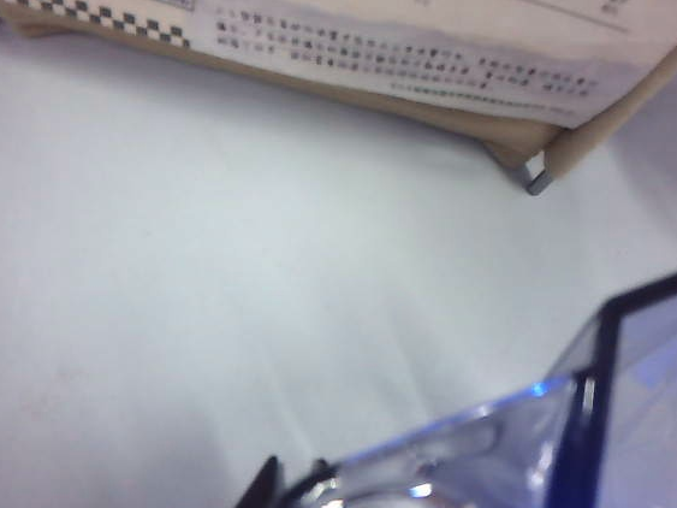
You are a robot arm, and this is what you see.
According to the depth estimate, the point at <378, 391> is 15.9 cm from the camera.
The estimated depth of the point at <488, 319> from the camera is 17.4 cm.
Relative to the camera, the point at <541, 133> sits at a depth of 16.9 cm.
